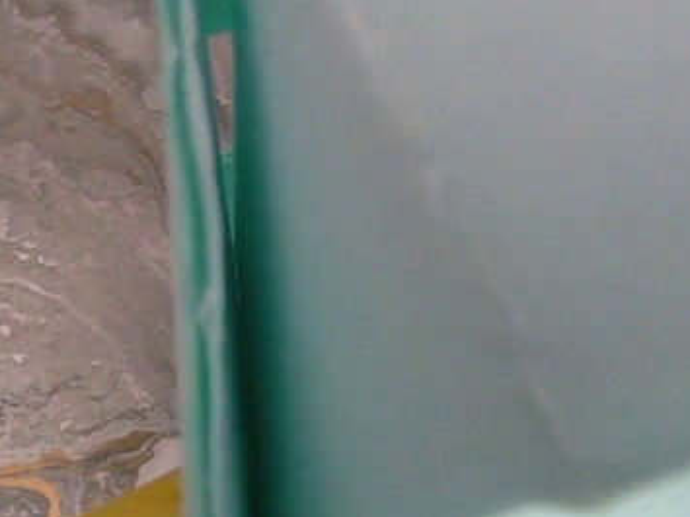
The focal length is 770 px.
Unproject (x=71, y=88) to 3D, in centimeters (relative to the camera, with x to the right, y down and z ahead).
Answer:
(-6.3, -3.9, 16.9)

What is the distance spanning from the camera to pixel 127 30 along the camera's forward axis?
0.174 metres

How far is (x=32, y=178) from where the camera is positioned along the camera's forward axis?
16.6cm

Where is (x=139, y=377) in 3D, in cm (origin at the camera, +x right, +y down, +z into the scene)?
(-4.9, 2.8, 17.9)

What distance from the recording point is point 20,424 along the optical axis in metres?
0.168

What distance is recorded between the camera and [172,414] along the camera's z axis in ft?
0.601

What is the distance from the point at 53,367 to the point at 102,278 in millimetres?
23

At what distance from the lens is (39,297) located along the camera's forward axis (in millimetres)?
169

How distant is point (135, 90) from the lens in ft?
0.576

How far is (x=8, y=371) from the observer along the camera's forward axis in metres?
0.166

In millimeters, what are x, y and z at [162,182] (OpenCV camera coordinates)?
(-44, -18, 179)

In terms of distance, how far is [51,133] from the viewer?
0.168 m

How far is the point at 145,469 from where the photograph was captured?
7.12 inches
